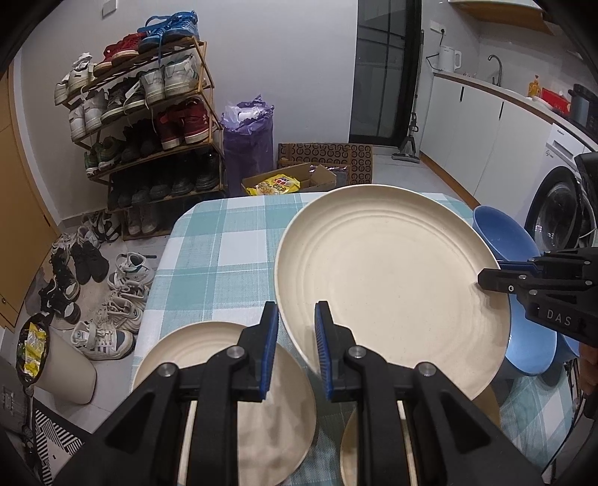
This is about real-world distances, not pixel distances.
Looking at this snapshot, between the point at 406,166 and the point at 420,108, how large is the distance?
0.57 metres

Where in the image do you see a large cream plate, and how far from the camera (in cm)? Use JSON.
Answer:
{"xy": [392, 277], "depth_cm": 16.9}

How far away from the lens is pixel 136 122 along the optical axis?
2.377 ft

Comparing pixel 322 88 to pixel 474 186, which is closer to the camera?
pixel 322 88

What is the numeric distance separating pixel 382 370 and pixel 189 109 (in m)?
0.92

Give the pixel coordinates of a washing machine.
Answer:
[557, 209]

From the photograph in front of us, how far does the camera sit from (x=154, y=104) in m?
0.59

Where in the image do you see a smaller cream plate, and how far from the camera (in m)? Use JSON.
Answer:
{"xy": [198, 343], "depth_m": 0.232}

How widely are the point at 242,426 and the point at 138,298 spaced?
2.279 ft

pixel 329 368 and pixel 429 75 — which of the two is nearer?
pixel 329 368

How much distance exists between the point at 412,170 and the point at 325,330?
1.93m

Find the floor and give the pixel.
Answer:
(95, 298)

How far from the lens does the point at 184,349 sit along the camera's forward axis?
22.5 cm

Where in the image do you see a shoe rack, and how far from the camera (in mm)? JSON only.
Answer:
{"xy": [150, 123], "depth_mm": 736}

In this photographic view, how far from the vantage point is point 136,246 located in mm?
982

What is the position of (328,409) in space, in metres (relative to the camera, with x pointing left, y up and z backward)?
(-0.032, -0.167, -0.194)

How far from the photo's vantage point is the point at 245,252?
35.4 cm

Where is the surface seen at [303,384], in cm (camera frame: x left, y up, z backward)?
(-0.6, -13.3, -19.6)

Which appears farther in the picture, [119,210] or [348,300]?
[119,210]

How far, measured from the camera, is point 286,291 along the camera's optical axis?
0.14 m

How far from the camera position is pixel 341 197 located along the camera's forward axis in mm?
196

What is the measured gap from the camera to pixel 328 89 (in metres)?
0.88

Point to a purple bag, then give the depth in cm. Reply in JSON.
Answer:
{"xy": [249, 142], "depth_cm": 72.7}
